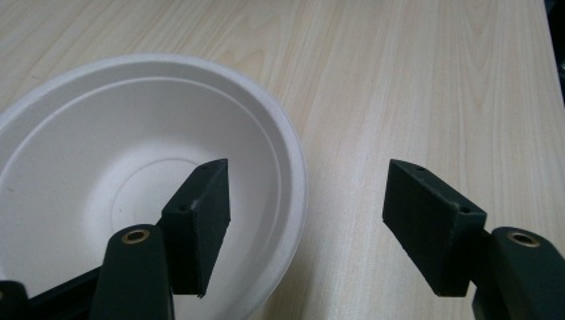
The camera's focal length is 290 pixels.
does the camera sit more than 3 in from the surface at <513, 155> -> yes
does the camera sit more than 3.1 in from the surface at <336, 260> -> yes
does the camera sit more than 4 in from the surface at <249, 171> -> yes
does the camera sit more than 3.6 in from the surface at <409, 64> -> yes
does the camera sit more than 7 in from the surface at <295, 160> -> no
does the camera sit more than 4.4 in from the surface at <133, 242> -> no
